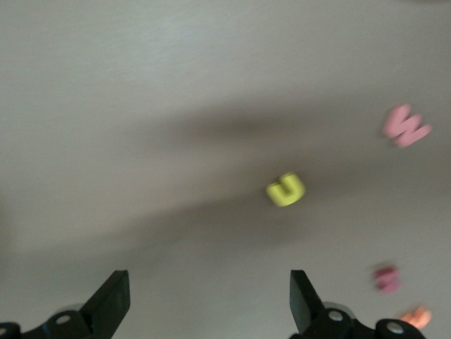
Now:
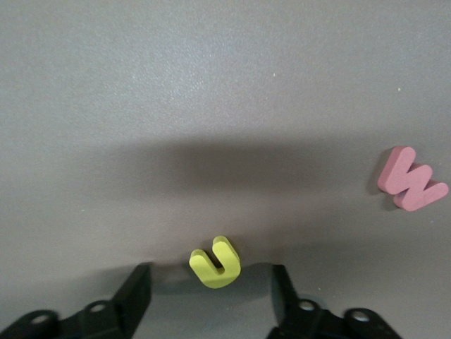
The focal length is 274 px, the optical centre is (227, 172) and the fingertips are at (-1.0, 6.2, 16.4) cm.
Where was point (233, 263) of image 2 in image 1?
[299, 189]
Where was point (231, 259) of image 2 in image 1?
[298, 186]
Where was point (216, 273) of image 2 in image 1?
[285, 196]
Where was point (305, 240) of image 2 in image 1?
[340, 171]
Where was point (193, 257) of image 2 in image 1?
[269, 188]
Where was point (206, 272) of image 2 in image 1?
[277, 197]
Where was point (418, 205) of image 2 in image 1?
[410, 142]
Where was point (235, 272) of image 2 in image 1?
[300, 194]
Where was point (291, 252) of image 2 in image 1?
[332, 179]
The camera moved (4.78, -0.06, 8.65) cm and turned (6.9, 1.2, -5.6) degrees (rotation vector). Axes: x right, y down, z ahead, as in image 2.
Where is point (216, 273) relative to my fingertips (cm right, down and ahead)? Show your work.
Same point in image 1: (285, 196)
Lens distortion: small
With the camera's turn undone = (285, 196) rotated by (-6.9, -1.2, 5.6) degrees = (276, 235)
Shift in x = 276 - 216 = 60 px
Pixels from centre = 276 - 227 = 49 px
Depth = (focal length * move right - pixels from centre * move ahead) / shift = (274 * 4.78 - 49 * 8.65) / 60 = (1309.72 - 423.85) / 60 = 885.87 / 60 = 14.8 cm
Right of the camera = (x - centre x) * depth / focal length = (216 - 227) * 14.8 / 274 = -0.6 cm
Down from the camera = (y - centre y) * depth / focal length = (273 - 172) * 14.8 / 274 = 5.5 cm
Offset = (right, down, depth) - fingertips = (-0.6, 5.5, 14.8) - (-1.0, 6.2, 16.4) = (0.4, -0.7, -1.6) cm
Is that point where the fingertips would close? yes
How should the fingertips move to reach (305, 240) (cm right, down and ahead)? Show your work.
Same point in image 1: (340, 171)
Lens distortion: small
With the camera's turn undone = (340, 171) rotated by (-6.9, -1.2, 5.6) degrees = (332, 215)
Shift in x = 332 - 305 = 27 px
Pixels from centre = 332 - 227 = 105 px
Depth = (focal length * move right - pixels from centre * move ahead) / shift = (274 * 4.78 - 105 * 8.65) / 27 = (1309.72 - 908.25) / 27 = 401.47 / 27 = 14.9 cm
Right of the camera = (x - centre x) * depth / focal length = (305 - 227) * 14.9 / 274 = 4.2 cm
Down from the camera = (y - centre y) * depth / focal length = (240 - 172) * 14.9 / 274 = 3.7 cm
Offset = (right, down, depth) - fingertips = (4.2, 3.7, 14.9) - (-1.0, 6.2, 16.4) = (5.2, -2.5, -1.5) cm
Is that point where the fingertips would close? no
